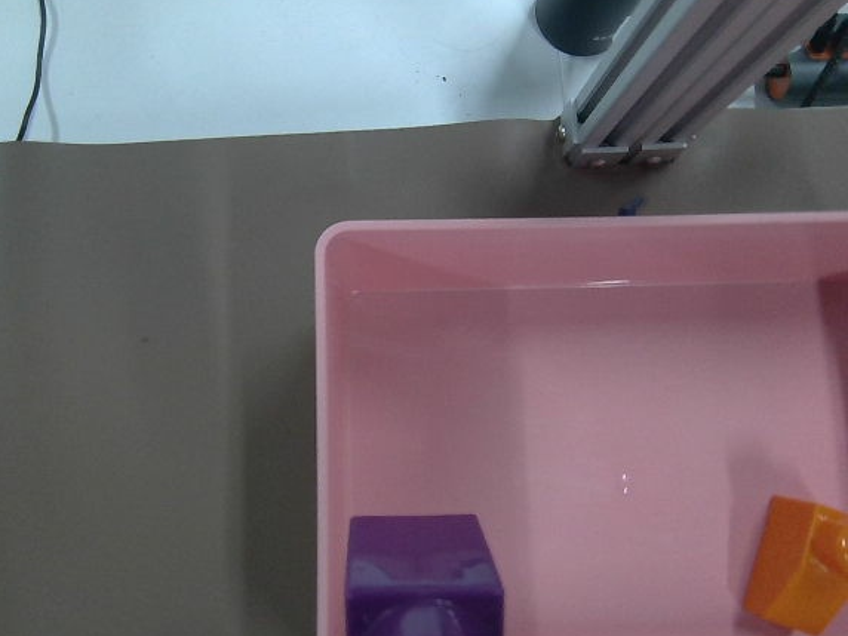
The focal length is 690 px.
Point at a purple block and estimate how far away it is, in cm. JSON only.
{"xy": [424, 586], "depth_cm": 13.1}
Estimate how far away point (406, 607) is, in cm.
12.9
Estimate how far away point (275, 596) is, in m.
0.377
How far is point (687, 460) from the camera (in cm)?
39.1
